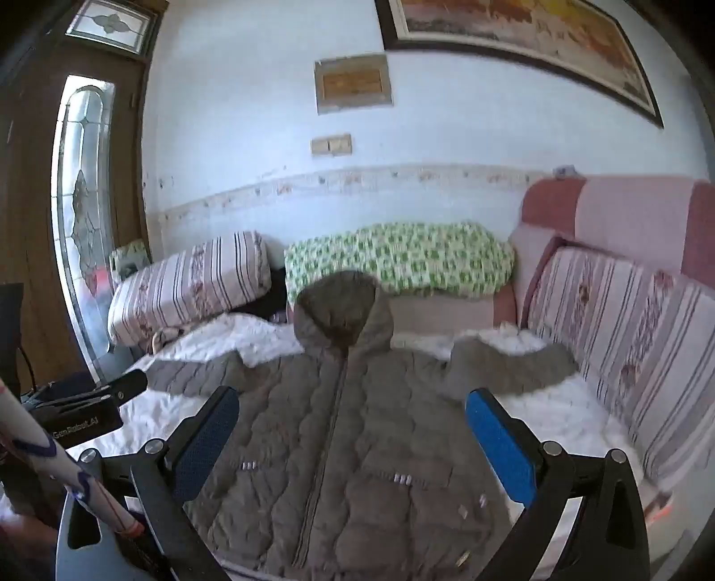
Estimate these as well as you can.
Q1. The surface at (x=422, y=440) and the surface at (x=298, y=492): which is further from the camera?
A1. surface at (x=422, y=440)

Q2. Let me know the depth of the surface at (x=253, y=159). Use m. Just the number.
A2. 1.039

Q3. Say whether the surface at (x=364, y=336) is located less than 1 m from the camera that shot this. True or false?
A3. true

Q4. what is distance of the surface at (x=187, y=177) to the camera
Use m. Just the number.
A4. 1.080

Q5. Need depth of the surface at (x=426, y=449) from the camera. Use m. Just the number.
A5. 0.410

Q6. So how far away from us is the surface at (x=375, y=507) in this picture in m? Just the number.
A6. 0.311

